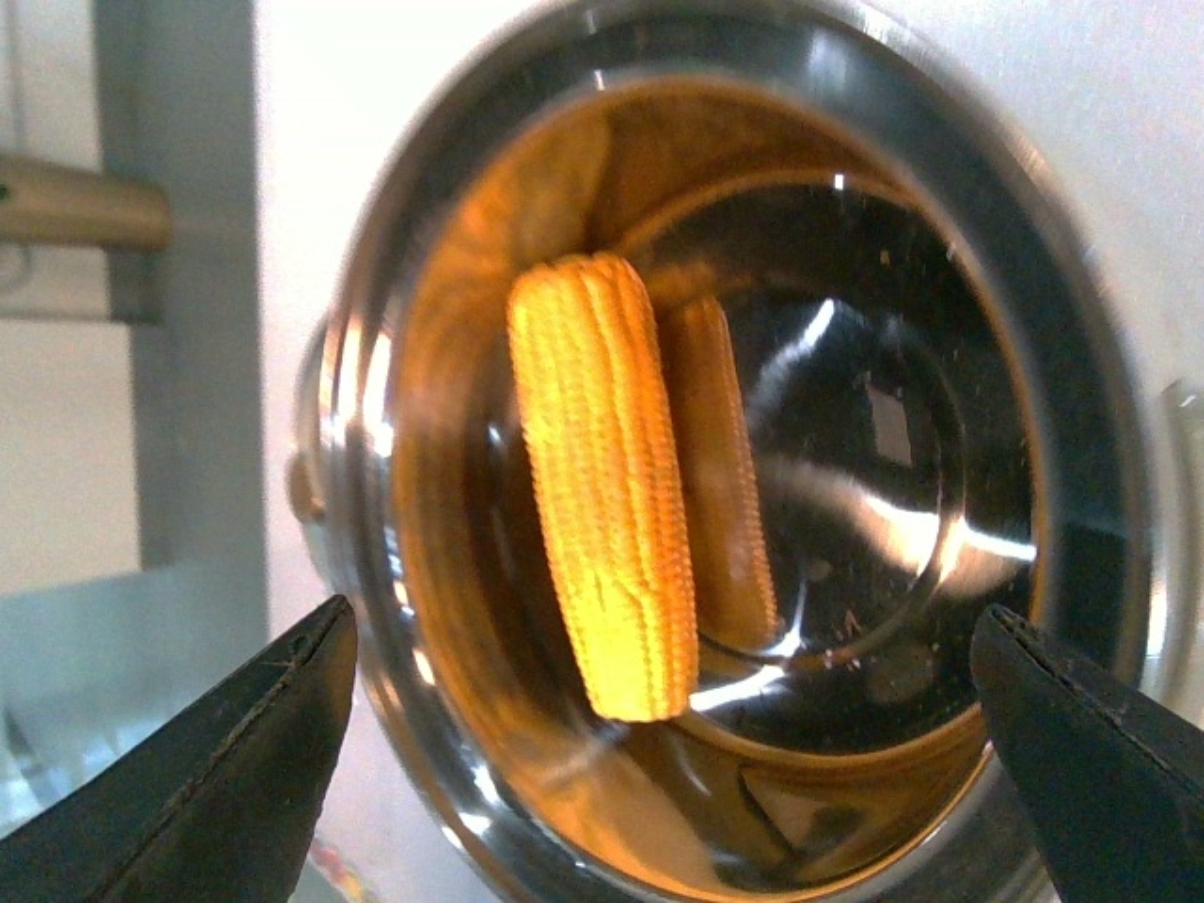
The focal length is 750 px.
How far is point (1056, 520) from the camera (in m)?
0.121
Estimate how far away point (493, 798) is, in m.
0.231
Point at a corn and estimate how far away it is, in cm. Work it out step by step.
Pixel: (578, 315)
Edges: (569, 258), (644, 718)
Apparent size = √((644 - 569)² + (718 - 258)²) = 466 px
True size ≈ 15.0 cm
Distance = focal length · true size / apparent size = 750 · 15.0 / 466 = 24.1 cm
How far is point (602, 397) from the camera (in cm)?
23.3
